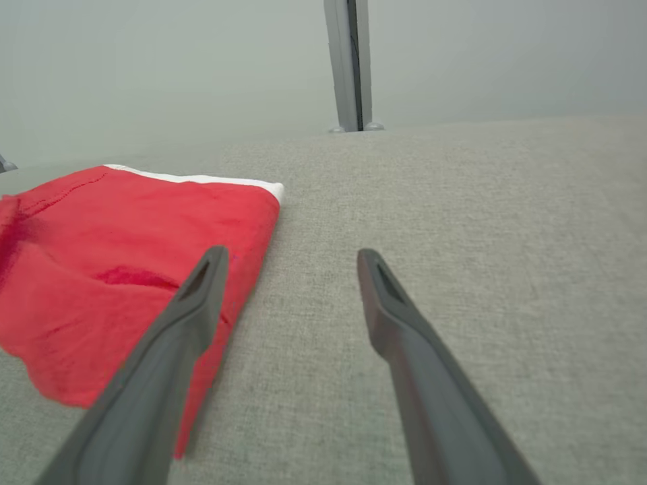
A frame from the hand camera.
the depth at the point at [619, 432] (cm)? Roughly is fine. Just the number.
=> 12
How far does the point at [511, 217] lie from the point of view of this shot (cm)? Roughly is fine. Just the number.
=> 21
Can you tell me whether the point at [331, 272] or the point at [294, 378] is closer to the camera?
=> point at [294, 378]
